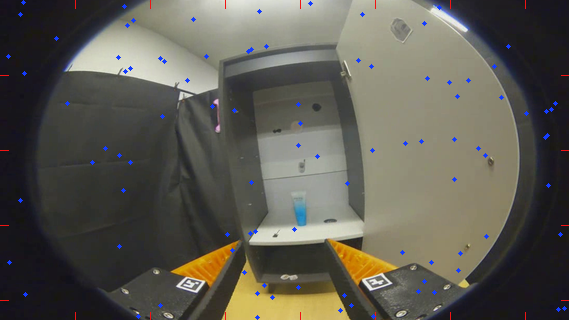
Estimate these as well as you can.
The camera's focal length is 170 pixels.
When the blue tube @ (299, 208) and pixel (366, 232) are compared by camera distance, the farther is the blue tube @ (299, 208).
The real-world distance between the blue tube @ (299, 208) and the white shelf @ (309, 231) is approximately nine centimetres.
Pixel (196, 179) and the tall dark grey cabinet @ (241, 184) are sixty-seven centimetres apart.
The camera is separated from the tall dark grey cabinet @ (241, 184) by forty-eight centimetres.
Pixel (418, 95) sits seventeen centimetres from the camera.
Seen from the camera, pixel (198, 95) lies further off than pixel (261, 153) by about forty-five centimetres.
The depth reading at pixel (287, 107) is sixty-nine centimetres.
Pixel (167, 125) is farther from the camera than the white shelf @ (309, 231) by fifty-one centimetres.
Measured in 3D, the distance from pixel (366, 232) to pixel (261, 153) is fifty-one centimetres.
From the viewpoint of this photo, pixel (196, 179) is ninety-nine centimetres away.
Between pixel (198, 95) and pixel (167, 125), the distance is thirty-eight centimetres.
